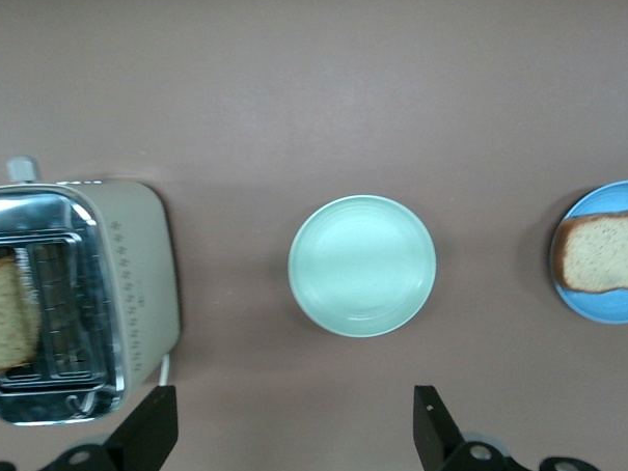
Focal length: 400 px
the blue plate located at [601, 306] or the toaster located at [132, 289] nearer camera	toaster
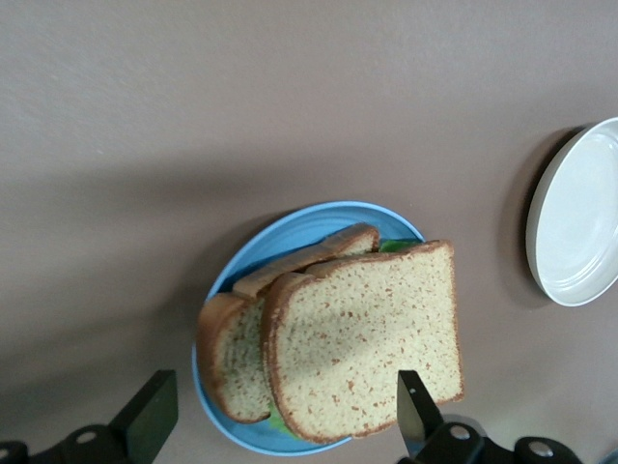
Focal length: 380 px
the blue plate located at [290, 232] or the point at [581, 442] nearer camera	blue plate located at [290, 232]
